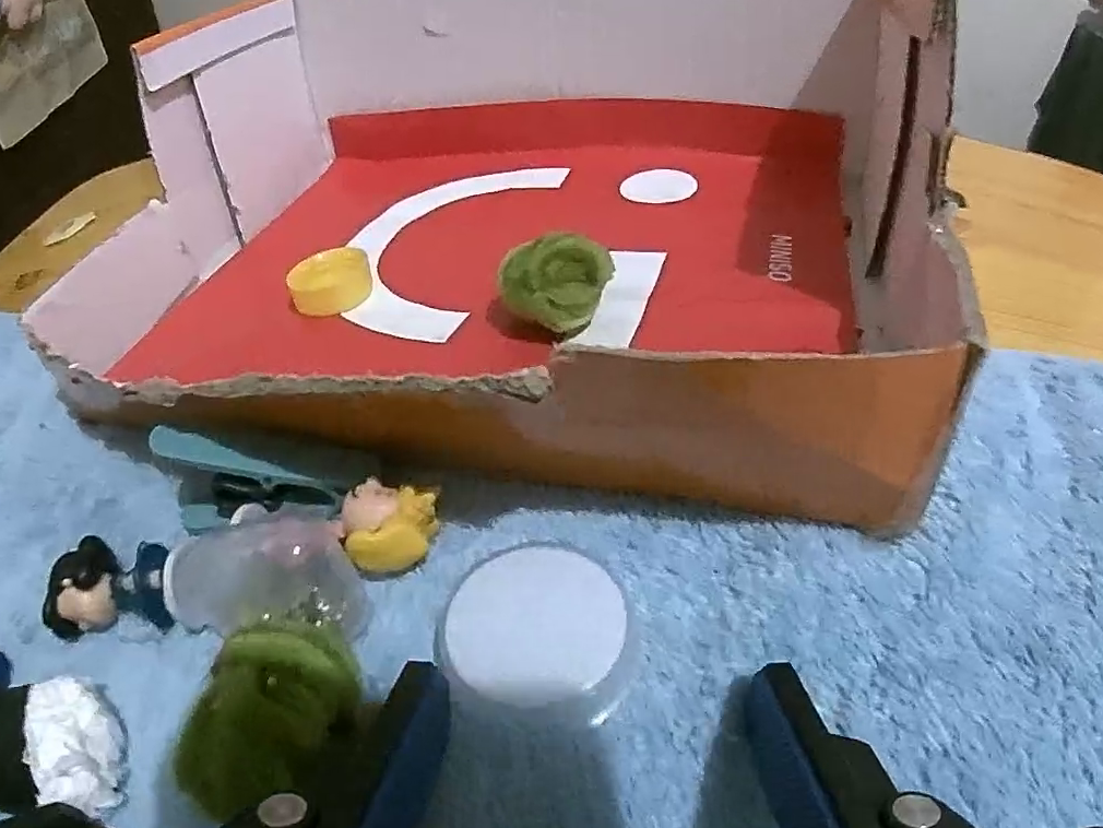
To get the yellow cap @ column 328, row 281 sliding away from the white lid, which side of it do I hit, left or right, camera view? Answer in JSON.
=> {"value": "right"}
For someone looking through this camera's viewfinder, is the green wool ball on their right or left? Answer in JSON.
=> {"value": "left"}
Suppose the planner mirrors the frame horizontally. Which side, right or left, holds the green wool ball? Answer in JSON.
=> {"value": "right"}
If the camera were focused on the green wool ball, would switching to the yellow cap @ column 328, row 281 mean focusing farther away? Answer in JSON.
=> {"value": "yes"}
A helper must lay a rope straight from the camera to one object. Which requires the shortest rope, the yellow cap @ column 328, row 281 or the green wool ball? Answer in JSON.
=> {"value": "the green wool ball"}
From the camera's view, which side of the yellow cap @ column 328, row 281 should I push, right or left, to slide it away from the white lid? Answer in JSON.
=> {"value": "right"}
